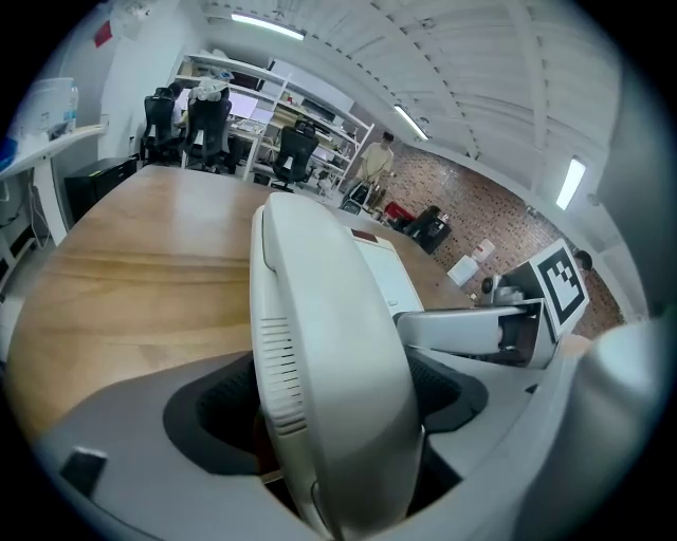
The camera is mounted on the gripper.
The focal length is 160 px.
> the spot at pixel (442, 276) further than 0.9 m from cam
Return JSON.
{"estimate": false}
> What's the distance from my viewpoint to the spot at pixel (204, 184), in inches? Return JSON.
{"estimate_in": 8.6}
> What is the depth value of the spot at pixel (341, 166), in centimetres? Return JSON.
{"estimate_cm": 339.9}
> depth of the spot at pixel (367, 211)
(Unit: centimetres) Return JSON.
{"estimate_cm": 469.1}
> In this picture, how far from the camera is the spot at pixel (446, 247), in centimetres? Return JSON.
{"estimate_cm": 295.3}
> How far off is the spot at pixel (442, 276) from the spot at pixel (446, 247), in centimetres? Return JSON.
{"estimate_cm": 308.6}
